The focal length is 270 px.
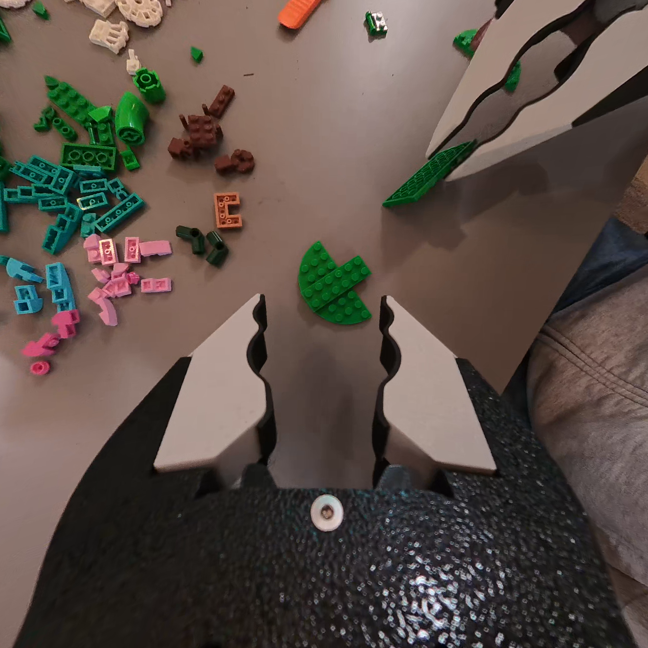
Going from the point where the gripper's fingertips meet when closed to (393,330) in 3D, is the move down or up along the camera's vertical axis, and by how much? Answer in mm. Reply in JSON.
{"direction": "down", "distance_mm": 18}

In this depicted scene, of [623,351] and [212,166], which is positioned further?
[623,351]

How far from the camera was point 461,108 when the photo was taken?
158 millimetres

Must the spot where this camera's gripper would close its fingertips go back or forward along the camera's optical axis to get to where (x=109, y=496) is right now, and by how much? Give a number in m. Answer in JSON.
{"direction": "back", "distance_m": 0.097}

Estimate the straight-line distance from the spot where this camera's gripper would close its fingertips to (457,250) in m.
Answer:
0.119

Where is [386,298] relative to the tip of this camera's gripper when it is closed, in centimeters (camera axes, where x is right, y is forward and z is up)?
(2.9, -2.5, -0.3)

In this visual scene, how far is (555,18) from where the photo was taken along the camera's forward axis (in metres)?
0.127

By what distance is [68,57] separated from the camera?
0.617ft

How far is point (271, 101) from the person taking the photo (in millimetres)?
202

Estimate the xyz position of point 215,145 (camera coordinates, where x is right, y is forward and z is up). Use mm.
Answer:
(-77, 192, 127)

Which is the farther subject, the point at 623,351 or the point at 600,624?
the point at 623,351

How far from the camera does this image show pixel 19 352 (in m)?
0.162

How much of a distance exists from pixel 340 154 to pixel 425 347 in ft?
0.570

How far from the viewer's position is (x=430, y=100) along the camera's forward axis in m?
0.217

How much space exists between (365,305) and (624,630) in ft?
0.530

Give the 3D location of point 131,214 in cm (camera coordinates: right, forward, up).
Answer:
(-12.7, 18.0, 7.2)

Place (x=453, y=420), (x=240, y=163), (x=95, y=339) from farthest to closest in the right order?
(x=240, y=163)
(x=95, y=339)
(x=453, y=420)

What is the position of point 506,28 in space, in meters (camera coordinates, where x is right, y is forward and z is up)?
(0.091, 0.136, 0.147)

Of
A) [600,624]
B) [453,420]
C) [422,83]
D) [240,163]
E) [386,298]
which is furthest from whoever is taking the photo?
[422,83]

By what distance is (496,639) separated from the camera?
37mm

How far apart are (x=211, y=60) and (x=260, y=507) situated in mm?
282

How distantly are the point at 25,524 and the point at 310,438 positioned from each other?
164mm

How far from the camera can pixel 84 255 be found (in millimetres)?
173

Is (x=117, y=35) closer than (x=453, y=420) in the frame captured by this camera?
No

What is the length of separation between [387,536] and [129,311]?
18.9 centimetres

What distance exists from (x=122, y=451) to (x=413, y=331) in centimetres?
9.5

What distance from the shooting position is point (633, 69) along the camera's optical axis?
0.125 meters
